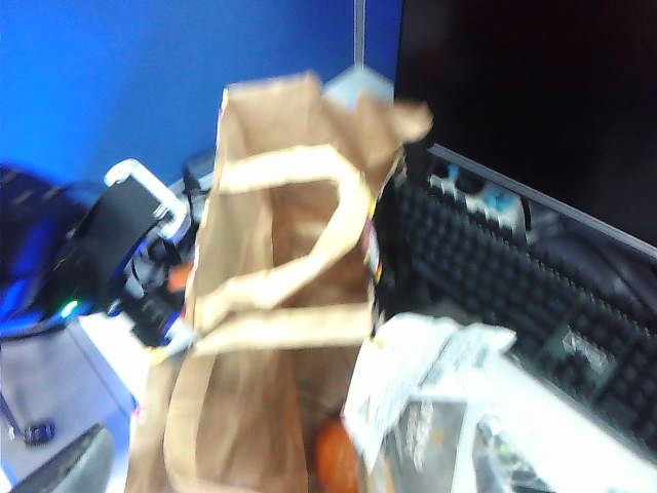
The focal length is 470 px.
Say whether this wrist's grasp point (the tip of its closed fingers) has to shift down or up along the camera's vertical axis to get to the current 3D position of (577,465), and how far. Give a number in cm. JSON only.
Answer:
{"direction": "down", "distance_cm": 17.9}

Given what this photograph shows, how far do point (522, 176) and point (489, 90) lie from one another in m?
0.10

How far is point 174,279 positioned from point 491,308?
35.9 centimetres

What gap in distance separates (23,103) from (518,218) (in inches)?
22.48

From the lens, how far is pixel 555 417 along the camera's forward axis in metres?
0.48

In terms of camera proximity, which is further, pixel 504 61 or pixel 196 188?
pixel 196 188

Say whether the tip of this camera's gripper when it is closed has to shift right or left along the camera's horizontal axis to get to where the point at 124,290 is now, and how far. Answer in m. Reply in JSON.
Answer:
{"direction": "left", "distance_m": 0.163}

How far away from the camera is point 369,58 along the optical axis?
80.9 centimetres

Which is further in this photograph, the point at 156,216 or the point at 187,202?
the point at 187,202

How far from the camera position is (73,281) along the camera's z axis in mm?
345

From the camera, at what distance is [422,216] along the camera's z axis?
1.968 feet

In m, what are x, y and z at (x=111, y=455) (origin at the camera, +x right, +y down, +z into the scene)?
(-0.042, 0.040, 0.089)

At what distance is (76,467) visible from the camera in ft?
0.26

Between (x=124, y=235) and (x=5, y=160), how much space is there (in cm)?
24.0

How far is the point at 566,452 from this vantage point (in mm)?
466

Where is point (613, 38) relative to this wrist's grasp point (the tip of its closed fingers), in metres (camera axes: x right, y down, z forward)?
(0.213, -0.188, 0.246)

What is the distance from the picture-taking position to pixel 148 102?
0.57m

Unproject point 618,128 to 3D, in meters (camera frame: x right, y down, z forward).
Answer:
(0.234, -0.096, 0.386)

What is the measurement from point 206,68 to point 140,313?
36.4 cm

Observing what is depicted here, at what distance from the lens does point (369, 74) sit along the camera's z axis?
822 millimetres

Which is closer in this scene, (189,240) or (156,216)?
(156,216)

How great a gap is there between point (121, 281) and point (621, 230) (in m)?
0.45

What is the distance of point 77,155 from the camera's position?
1.803ft

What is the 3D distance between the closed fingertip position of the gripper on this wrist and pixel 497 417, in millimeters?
454

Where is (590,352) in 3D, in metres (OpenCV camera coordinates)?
(0.268, 0.113, 0.491)
